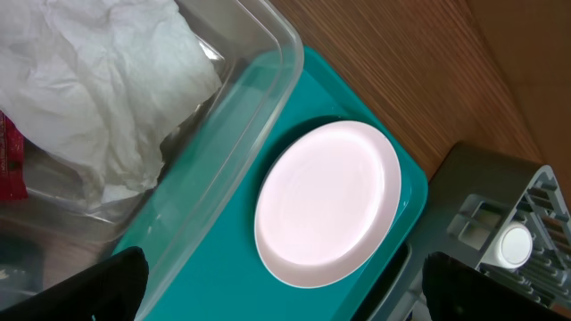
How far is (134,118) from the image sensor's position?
0.19 m

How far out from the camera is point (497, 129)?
0.45 m

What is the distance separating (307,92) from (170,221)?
16.9 cm

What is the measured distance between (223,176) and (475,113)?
41.0 cm

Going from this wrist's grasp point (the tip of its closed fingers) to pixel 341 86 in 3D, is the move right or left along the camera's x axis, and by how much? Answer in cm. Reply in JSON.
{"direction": "right", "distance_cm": 5.5}

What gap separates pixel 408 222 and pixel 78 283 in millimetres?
385

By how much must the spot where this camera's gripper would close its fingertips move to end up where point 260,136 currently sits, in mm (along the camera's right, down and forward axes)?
(-13, -46, 57)

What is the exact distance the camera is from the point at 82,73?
0.530 feet

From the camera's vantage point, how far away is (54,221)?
212 millimetres

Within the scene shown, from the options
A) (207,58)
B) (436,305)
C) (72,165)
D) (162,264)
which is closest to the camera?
(436,305)

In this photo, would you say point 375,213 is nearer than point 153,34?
No

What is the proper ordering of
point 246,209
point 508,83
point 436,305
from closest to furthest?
1. point 436,305
2. point 246,209
3. point 508,83

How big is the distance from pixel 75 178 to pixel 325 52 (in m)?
0.24

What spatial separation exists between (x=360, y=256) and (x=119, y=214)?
10.29 inches

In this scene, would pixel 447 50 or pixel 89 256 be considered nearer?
pixel 89 256

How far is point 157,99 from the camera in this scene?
20.5 centimetres

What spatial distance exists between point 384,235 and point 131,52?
12.51 inches

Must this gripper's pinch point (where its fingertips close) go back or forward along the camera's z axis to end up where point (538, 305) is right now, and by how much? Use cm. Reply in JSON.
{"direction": "back", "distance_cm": 3.4}

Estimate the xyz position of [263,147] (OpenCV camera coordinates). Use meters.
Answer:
(-0.022, -0.013, 0.274)

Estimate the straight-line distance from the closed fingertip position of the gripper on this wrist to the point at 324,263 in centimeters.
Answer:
25.8

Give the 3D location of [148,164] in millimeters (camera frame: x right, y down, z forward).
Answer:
(-100, 2, 209)

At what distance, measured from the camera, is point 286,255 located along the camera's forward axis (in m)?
0.31

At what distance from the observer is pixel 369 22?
0.975ft

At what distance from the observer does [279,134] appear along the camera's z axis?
278 mm

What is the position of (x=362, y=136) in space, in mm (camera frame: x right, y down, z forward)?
(82, -26, 314)

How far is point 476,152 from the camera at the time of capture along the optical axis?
0.39 m

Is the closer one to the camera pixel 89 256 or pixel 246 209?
pixel 89 256
